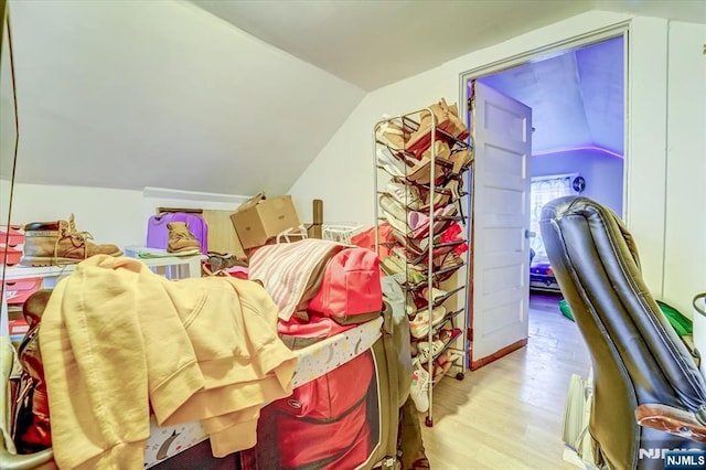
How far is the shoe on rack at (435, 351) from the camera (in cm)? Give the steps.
Edges: (416, 346), (445, 346)
True size ≈ 15.7 cm
Size in the image = 445 - 416 = 29 px
Focal length ≈ 300 px
Distance from the camera = focal length · true size / size in the image = 300 · 15.7 / 29 = 162.4 cm
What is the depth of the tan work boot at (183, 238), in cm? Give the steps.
Edges: (166, 248), (200, 248)
True size ≈ 21.8 cm
Size in the image = 200 - 166 = 34 px
Distance from the camera = focal length · true size / size in the image = 300 · 21.8 / 34 = 192.4 cm
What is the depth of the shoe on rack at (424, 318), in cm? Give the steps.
Edges: (413, 337), (444, 307)
True size ≈ 24.8 cm
Size in the image = √((444 - 413)² + (337 - 307)²) = 43 px
Distance from the camera = focal length · true size / size in the image = 300 · 24.8 / 43 = 173.0 cm
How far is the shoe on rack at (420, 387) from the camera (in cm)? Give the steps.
Edges: (420, 366), (420, 412)
True size ≈ 23.1 cm
Size in the image = 412 - 366 = 46 px
Distance from the camera = focal length · true size / size in the image = 300 · 23.1 / 46 = 150.7 cm
